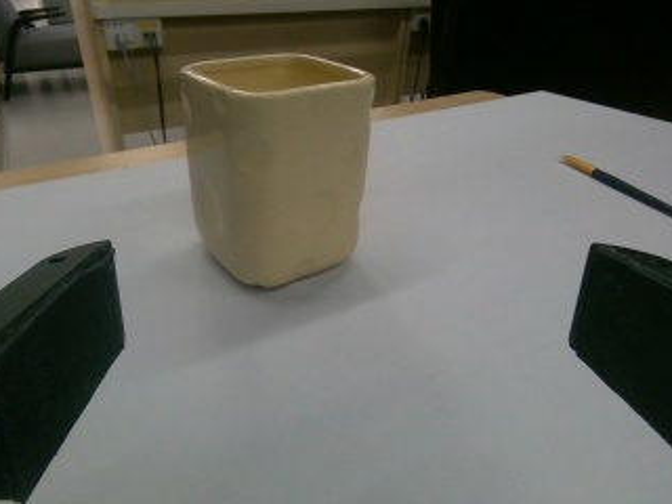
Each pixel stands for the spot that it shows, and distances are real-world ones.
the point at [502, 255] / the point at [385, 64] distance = 1.762 metres
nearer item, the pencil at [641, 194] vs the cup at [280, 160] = the cup
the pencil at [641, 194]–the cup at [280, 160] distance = 0.319 metres
